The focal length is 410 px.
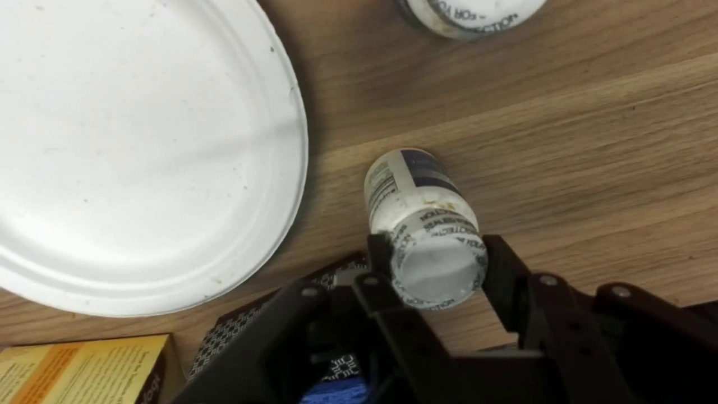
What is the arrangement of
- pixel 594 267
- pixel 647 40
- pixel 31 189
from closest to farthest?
1. pixel 647 40
2. pixel 31 189
3. pixel 594 267

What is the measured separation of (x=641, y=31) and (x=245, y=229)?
8.99 inches

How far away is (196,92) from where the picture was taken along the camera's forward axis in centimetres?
20.6

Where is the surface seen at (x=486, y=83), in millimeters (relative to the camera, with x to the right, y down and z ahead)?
(65, -62, 212)

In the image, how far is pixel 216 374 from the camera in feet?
0.285

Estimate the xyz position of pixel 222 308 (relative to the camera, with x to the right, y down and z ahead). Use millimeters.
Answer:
(-91, 68, 270)

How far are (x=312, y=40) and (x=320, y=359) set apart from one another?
150mm

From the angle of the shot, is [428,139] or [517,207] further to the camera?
[517,207]

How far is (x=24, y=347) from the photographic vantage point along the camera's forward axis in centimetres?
27.5

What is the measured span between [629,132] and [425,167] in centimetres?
12.3

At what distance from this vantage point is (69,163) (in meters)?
0.222

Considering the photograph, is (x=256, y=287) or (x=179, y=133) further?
(x=256, y=287)

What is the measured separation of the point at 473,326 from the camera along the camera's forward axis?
0.286m

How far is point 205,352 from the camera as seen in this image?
0.772 ft

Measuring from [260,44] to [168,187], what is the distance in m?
0.100

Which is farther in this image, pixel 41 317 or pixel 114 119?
pixel 41 317

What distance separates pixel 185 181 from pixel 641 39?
0.811ft

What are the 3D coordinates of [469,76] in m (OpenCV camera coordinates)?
(0.055, -0.066, 0.210)

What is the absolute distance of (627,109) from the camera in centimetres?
22.0

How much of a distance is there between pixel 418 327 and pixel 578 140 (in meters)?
0.180

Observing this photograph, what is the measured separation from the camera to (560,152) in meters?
0.230

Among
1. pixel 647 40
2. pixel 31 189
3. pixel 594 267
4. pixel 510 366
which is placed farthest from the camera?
pixel 594 267

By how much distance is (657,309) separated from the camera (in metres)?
0.110
